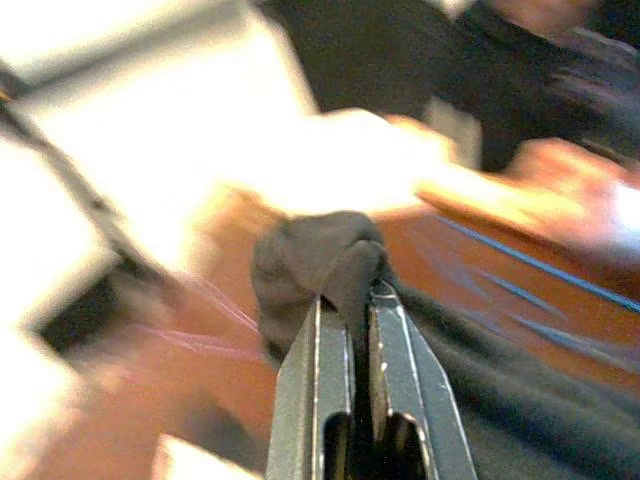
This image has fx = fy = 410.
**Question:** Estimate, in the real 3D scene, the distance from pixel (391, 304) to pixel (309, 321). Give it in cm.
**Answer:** 1.8 centimeters

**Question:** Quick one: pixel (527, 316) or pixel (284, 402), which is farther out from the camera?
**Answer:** pixel (527, 316)

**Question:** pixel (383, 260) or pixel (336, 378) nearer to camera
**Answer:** pixel (336, 378)

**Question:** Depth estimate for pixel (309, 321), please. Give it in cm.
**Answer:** 8.3 centimeters

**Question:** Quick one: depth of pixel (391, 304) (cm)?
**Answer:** 8.6 centimeters

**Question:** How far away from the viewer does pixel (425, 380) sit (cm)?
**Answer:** 7.1 centimeters

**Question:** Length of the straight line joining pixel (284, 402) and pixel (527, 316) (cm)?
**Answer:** 41.9 centimeters

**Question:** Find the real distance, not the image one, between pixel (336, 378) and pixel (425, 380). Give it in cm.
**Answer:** 1.6 centimeters

